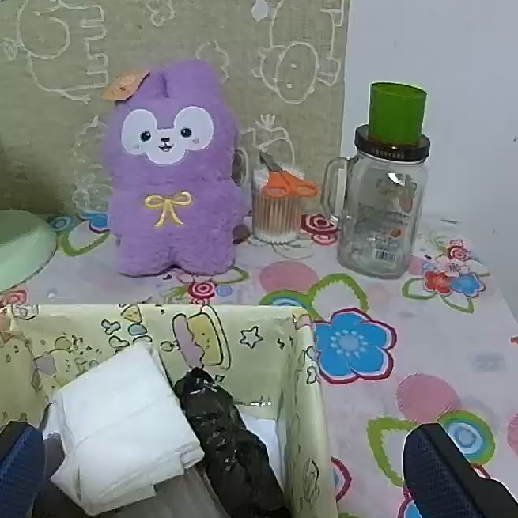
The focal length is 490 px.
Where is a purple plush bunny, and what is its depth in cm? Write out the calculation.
Position in the image: (176, 208)
Edge pixels: (111, 175), (232, 164)
Size in the image = sqrt((232 - 111)**2 + (175 - 164)**2) = 121 px
Physical size ~ 12.1 cm
Distance = focal length * physical size / size in the image = 490 * 12.1 / 121 = 49.0 cm
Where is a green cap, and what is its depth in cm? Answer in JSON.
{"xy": [395, 111], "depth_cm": 38.4}
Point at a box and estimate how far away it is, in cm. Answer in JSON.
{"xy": [259, 351], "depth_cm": 30.0}
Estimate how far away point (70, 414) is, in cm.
26.1
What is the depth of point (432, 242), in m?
0.53
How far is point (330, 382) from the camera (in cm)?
36.7
